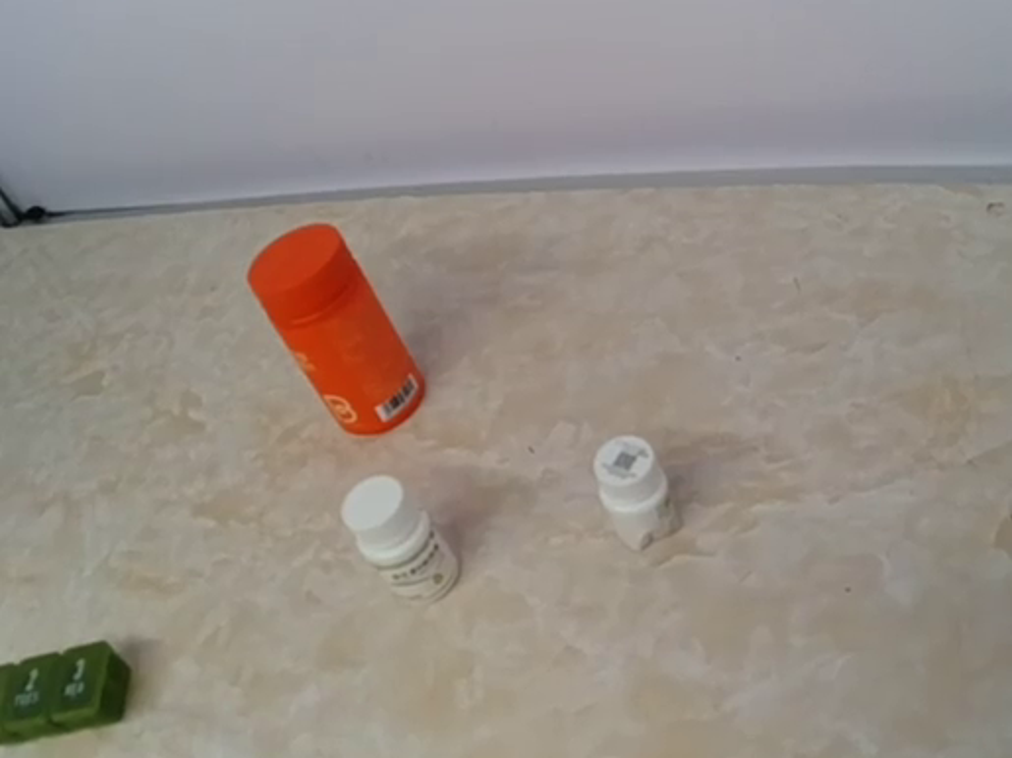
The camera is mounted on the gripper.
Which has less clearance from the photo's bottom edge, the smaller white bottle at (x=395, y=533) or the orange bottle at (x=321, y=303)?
The smaller white bottle.
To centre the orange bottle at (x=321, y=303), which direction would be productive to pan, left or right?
Left.
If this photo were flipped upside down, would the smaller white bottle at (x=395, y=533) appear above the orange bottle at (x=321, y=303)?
Yes.
